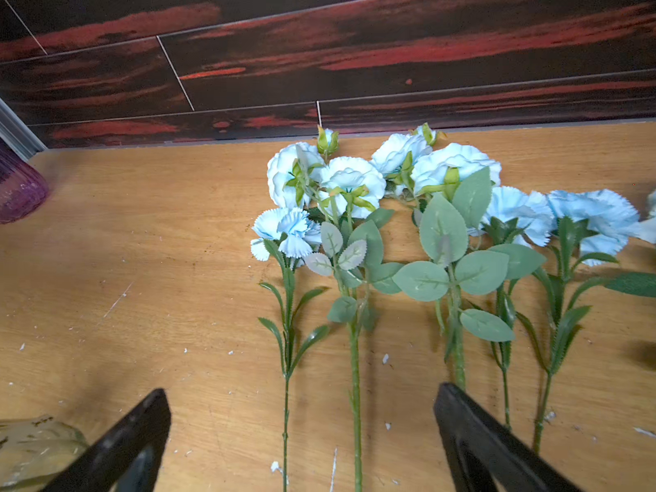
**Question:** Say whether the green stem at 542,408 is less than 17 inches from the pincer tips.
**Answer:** yep

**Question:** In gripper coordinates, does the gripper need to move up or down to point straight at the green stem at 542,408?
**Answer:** down

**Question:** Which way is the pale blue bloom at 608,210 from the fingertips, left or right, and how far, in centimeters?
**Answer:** right by 24

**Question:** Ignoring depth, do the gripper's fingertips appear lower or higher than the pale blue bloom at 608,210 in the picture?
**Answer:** lower

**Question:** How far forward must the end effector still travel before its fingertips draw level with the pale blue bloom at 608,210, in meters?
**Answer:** 0.14

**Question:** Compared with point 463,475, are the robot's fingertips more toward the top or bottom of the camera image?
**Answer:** top

